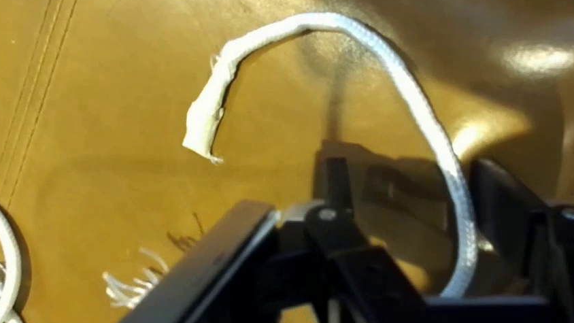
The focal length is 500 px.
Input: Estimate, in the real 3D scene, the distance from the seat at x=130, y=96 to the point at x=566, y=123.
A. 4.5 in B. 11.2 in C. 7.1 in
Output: C
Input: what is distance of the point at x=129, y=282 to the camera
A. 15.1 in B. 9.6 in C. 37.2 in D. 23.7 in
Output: B
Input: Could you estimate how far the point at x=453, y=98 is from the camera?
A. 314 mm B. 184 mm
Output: B
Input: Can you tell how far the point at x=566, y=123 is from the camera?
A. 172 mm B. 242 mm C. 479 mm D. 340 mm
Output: A
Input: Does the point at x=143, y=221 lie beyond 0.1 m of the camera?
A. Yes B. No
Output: A
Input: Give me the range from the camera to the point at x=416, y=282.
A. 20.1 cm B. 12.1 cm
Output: A
